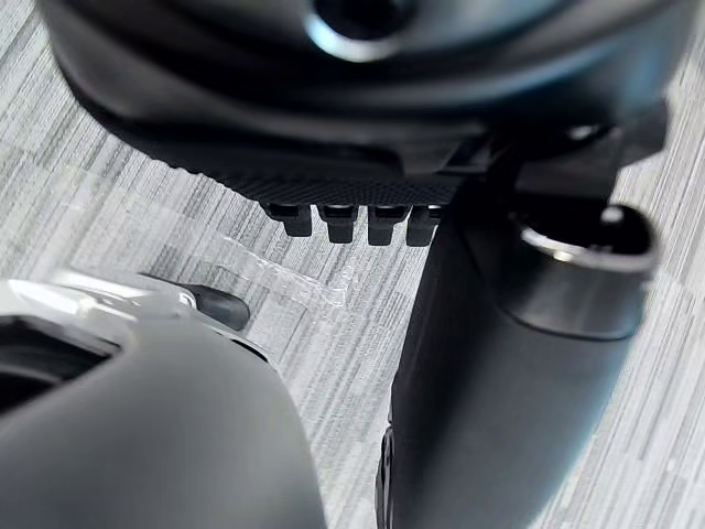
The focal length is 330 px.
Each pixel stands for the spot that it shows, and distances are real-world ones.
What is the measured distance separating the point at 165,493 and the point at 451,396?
0.410 feet

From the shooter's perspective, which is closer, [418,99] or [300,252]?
[418,99]

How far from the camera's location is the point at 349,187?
65 mm

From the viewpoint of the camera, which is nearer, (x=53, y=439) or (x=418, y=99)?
(x=418, y=99)

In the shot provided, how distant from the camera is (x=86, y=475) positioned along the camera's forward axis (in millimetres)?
97

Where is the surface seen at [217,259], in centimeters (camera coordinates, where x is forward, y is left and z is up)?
(56.5, 25.7, 3.9)

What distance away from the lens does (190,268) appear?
1.820ft

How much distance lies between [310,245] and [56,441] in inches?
20.92

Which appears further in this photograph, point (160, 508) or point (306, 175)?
point (160, 508)

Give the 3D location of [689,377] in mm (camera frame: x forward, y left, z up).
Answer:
(932, -926, -273)

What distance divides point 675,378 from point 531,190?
4.077 feet

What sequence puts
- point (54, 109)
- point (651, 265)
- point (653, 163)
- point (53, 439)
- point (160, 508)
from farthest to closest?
1. point (653, 163)
2. point (54, 109)
3. point (160, 508)
4. point (53, 439)
5. point (651, 265)

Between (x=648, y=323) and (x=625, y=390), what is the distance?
0.187 m

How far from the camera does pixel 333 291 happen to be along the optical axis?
61.9cm

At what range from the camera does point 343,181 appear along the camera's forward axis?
0.060 m

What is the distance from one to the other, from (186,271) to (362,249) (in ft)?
1.013

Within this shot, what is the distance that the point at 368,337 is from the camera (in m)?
0.642

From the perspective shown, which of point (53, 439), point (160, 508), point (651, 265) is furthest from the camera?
point (160, 508)

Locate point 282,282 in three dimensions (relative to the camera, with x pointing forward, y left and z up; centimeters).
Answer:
(59.5, 15.3, -0.1)

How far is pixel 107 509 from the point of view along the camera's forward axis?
9.5cm

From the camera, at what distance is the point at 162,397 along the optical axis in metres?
0.133

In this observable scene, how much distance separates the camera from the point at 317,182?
0.203 feet

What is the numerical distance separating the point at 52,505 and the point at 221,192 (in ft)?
1.803
